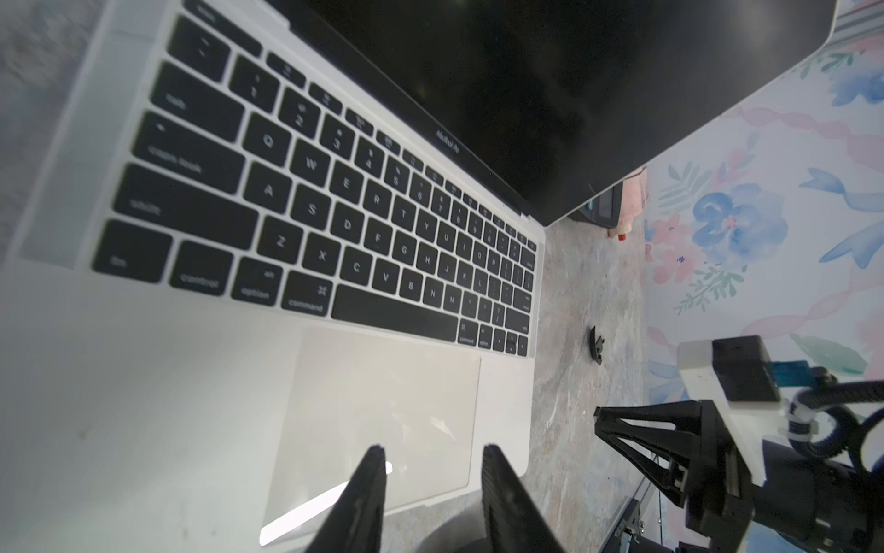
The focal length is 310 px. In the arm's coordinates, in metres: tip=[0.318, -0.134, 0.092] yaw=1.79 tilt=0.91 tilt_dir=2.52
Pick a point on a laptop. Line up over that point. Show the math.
Laptop: at (311, 175)
Spot straight below the gripper: (327, 403)
Error right in the image ≈ -0.012 m
Error up in the image ≈ 0.101 m
Image right, in the arm's axes = (cos(yaw), sin(yaw)) = (cos(1.79), sin(1.79)) = (-0.217, 0.976)
Image up, in the arm's axes = (-sin(yaw), cos(yaw)) = (-0.976, -0.217)
Move = error right * image right + error up * image up = -0.012 * (-0.217, 0.976) + 0.101 * (-0.976, -0.217) = (-0.096, -0.034) m
Target = tip + move = (0.318, -0.134) + (-0.096, -0.034) = (0.222, -0.168) m
Distance to move = sqrt((-0.096)^2 + (-0.034)^2) = 0.102 m
Lined up already (within 0.02 m)? 0.102 >= 0.02, so no
